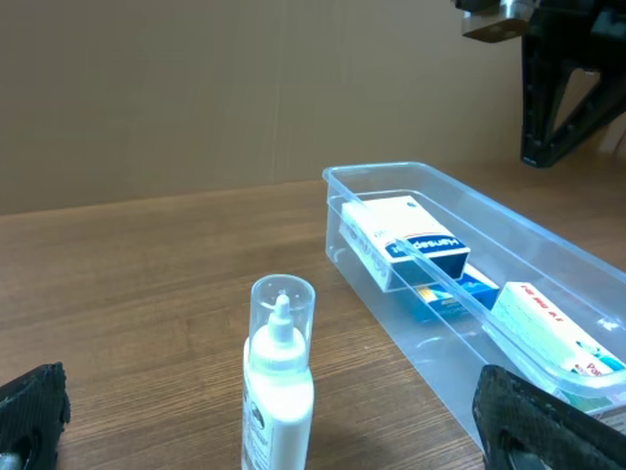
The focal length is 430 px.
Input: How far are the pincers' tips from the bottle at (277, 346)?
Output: Approximately 9.2 cm.
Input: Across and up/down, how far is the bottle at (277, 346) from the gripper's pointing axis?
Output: 0.2 cm to the right, 5.3 cm down.
